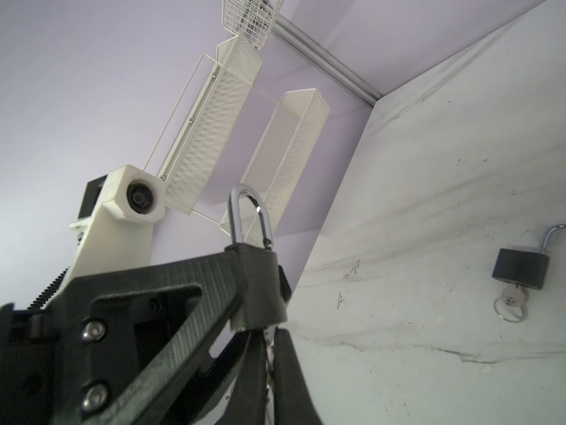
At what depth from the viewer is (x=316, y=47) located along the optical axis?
0.613 metres

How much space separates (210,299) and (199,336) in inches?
0.44

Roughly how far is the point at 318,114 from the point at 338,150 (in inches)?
7.78

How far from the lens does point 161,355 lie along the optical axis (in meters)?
0.079

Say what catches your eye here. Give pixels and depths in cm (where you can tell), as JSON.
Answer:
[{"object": "thin silver key", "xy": [269, 347]}, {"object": "padlock", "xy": [257, 286], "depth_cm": 8.8}]

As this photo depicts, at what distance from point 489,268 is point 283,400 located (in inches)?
11.23

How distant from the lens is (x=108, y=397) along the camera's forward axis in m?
0.080

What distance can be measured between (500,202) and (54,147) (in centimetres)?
74.0

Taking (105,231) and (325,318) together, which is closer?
(105,231)

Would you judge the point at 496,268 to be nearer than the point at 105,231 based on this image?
No

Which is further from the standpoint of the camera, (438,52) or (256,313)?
(438,52)

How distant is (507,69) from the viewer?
33.8 cm

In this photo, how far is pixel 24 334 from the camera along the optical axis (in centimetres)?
9.1

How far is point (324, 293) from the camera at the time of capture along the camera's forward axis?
1.581 ft

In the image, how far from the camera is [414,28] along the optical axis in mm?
474

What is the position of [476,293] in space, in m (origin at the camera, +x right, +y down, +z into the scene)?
(0.196, 0.077, 0.258)

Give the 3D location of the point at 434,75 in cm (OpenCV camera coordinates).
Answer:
(28.9, -24.6, 47.1)

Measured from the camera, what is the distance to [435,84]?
1.509 feet
